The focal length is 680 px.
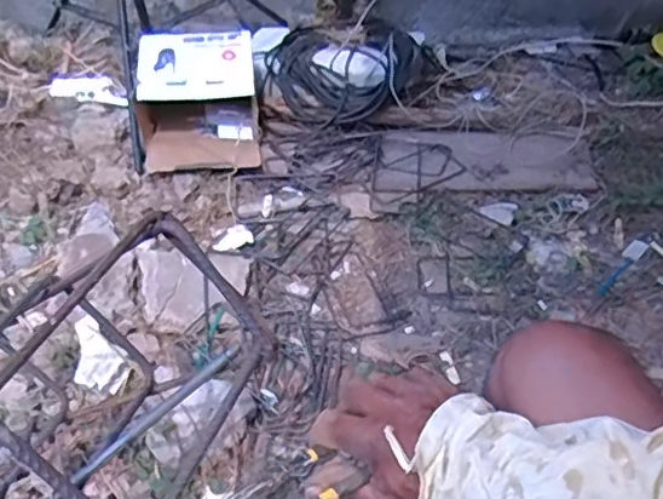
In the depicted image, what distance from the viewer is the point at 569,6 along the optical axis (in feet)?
4.94

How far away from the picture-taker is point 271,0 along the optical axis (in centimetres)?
152.6

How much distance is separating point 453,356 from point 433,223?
27.7 centimetres

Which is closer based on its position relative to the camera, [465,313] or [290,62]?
[465,313]

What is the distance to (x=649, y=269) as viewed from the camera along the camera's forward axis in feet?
3.65

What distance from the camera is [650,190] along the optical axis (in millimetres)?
1201

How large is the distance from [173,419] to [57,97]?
820 millimetres

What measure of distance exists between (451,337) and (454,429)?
23.98 inches

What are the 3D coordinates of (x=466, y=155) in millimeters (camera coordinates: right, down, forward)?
(258, -179, 1293)

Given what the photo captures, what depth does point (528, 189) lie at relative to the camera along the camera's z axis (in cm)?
125.7

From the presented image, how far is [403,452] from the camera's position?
1.421 ft

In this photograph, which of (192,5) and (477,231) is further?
(192,5)

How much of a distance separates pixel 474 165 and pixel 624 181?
26.8 centimetres

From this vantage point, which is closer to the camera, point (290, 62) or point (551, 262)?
point (551, 262)

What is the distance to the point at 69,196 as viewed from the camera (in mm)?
1204

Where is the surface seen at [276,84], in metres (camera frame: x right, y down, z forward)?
(-0.116, -0.347, 1.423)

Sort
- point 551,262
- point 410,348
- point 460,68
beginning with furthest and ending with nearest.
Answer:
point 460,68
point 551,262
point 410,348

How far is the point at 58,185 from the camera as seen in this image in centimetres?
121.1

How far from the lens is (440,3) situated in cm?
152.5

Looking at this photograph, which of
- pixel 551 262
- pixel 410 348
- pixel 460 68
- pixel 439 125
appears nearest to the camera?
pixel 410 348

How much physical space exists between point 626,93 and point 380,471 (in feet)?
3.94

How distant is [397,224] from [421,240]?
0.191 ft

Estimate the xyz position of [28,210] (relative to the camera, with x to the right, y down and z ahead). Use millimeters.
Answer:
(-528, -69, 1180)
